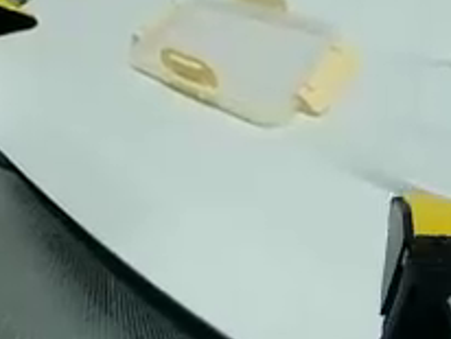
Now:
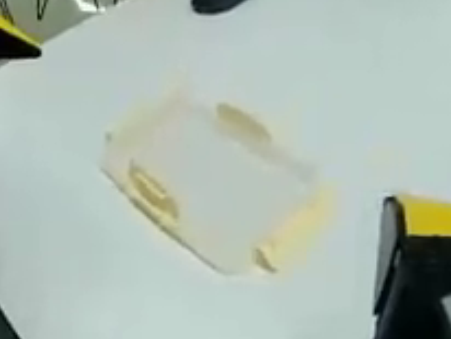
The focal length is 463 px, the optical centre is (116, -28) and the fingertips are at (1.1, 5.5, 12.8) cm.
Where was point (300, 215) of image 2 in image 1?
[331, 60]
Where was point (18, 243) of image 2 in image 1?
[67, 148]
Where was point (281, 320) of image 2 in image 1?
[328, 154]
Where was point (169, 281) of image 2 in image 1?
[220, 142]
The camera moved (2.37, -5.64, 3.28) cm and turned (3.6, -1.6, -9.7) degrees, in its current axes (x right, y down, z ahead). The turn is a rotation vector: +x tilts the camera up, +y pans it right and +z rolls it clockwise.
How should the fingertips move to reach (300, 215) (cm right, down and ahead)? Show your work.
Same point in image 1: (331, 60)
Lens distortion: too large to triangulate
Estimated depth ≈ 27.5 cm
Right of the camera ≈ 13.0 cm
Down from the camera ≈ 17.1 cm
Offset = (right, down, depth) − fingertips = (13.0, 17.1, 27.5) − (1.1, 5.5, 12.8) = (11.9, 11.6, 14.7) cm
Between the fingers? no
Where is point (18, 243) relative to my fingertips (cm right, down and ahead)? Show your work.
Same point in image 1: (67, 148)
Lens distortion: too large to triangulate
Estimated depth ≈ 31.1 cm
Right of the camera ≈ -7.6 cm
Down from the camera ≈ 21.2 cm
Offset = (right, down, depth) − fingertips = (-7.6, 21.2, 31.1) − (1.1, 5.5, 12.8) = (-8.7, 15.7, 18.3) cm
Between the fingers? no
